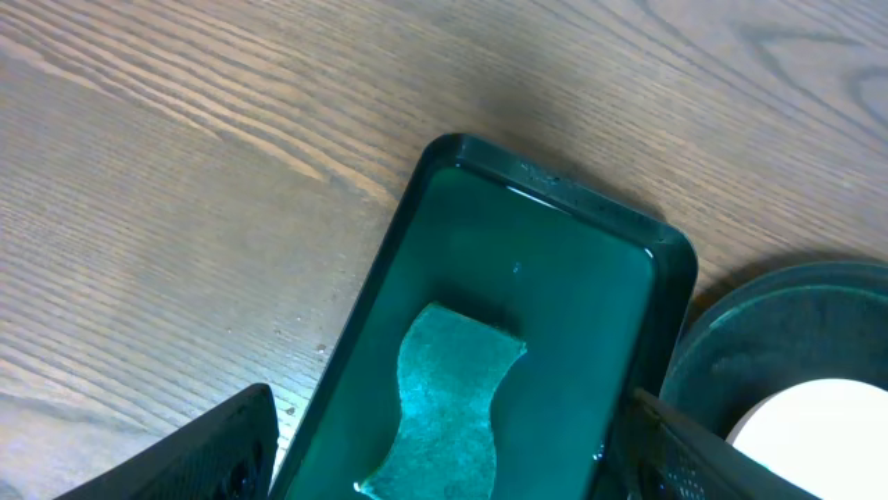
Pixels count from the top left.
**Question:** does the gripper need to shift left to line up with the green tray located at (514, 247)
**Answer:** no

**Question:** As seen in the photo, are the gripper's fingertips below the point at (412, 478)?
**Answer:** No.

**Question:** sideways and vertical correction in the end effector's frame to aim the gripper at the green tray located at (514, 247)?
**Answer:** Move 0.045 m to the right and 0.061 m down.

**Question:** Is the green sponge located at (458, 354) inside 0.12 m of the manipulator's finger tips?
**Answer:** no

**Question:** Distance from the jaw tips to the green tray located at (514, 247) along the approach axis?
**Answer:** 0.206 m ahead.

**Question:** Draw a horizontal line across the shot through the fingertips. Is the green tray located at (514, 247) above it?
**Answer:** Yes.

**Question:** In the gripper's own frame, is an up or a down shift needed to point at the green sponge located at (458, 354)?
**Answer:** Shift down.

